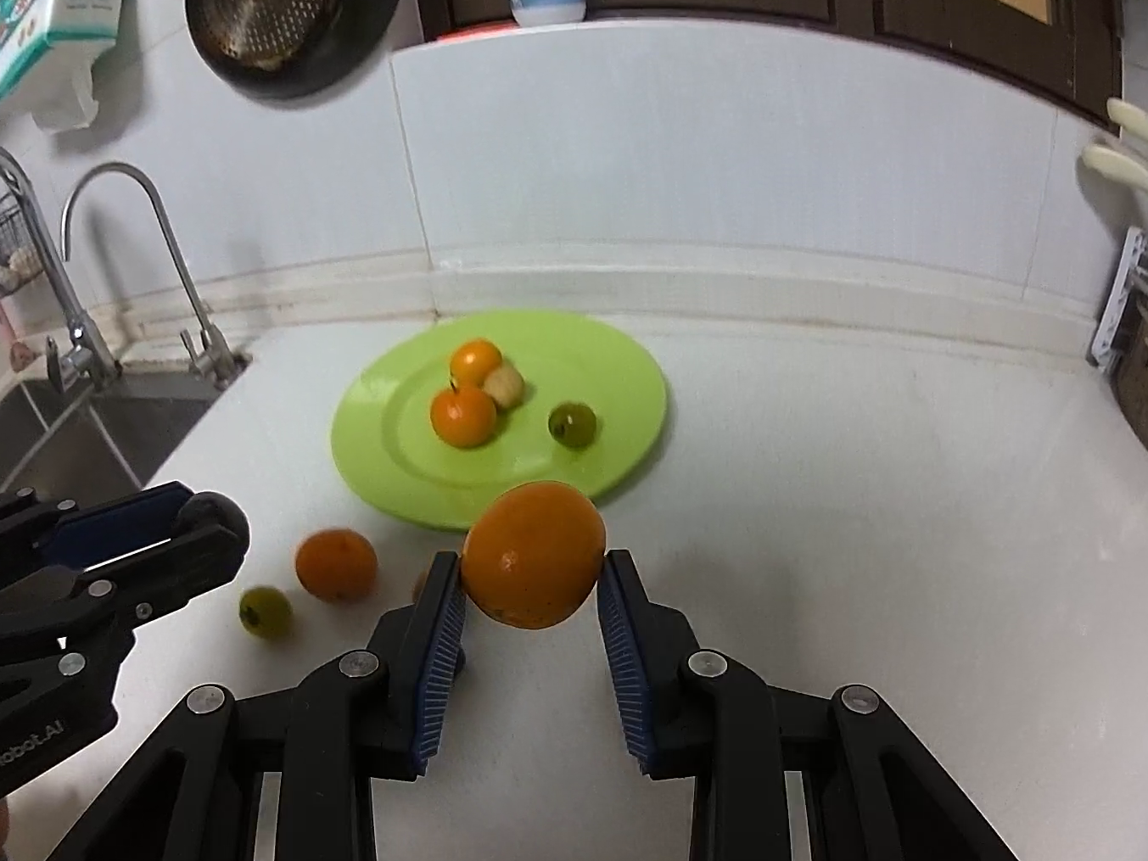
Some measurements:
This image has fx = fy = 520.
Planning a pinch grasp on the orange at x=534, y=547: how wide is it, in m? 0.03 m
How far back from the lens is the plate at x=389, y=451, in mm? 320 mm
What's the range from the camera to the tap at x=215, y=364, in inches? 18 in
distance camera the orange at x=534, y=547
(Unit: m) 0.10 m
